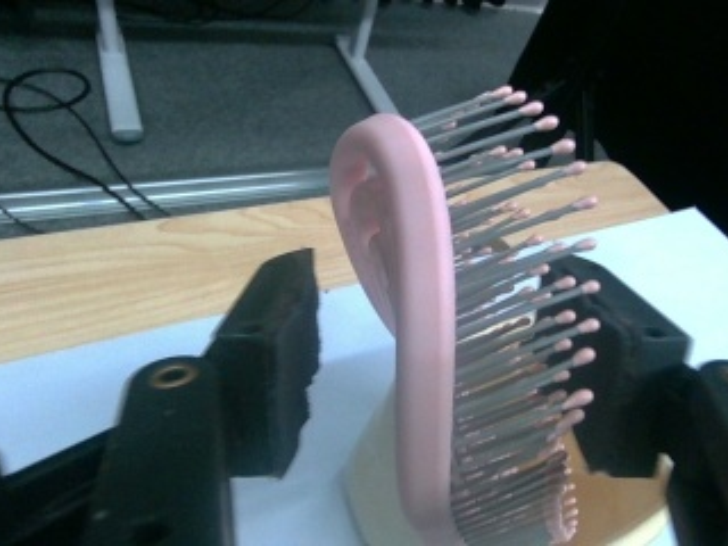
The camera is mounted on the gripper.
- Could you check which is nearer to the camera, the cream cup at (374, 487) or pixel (135, 64)?
- The cream cup at (374, 487)
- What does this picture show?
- A pink hairbrush with grey bristles stands in a cream container between two black gripper fingers, with white paper and a wooden surface around it.
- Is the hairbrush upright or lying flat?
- Upright
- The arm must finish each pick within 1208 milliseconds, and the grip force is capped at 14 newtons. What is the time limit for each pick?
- Each pick must be finished within 1208 milliseconds.
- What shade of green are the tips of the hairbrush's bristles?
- The bristle tips are pink, not green.
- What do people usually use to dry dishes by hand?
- A tea towel
